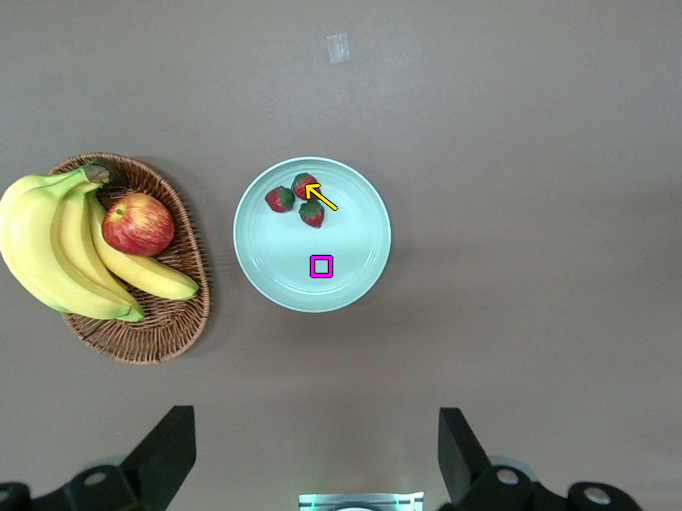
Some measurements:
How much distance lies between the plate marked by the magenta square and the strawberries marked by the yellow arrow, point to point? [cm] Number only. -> 10.9
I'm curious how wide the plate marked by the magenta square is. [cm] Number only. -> 19.7
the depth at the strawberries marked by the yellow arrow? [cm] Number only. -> 49.8
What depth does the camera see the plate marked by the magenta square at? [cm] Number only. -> 54.6
